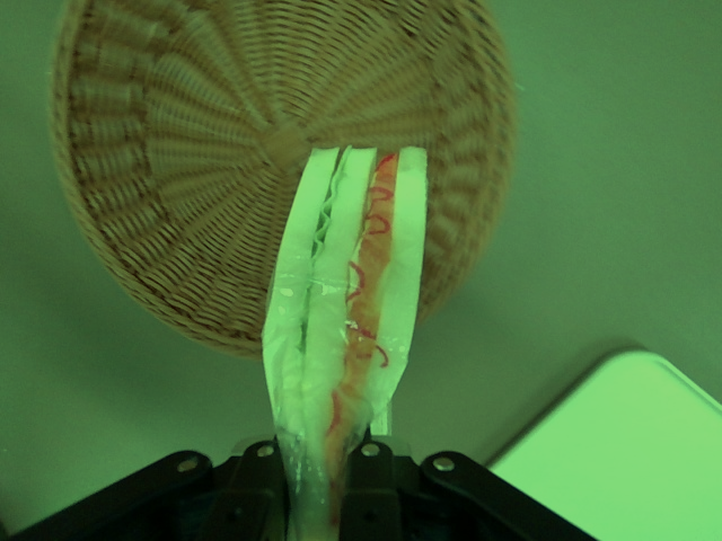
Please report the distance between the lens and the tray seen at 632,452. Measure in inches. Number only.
14.2
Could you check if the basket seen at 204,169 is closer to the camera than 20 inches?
yes
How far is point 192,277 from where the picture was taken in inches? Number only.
12.9
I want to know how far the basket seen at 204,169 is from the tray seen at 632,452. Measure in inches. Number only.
16.1
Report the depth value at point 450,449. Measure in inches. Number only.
14.9
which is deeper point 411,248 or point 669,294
point 669,294
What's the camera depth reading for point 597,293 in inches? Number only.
13.0
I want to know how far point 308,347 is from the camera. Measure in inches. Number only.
5.3
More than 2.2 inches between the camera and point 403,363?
yes
